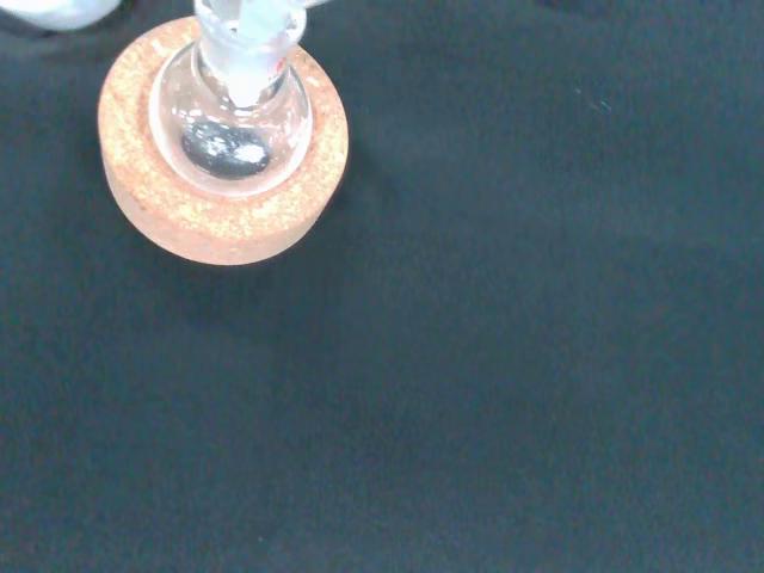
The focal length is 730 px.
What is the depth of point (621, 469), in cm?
27.9
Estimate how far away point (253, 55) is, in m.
0.183
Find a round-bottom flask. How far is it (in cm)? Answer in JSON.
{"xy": [229, 106], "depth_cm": 20.9}
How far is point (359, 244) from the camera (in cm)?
26.9
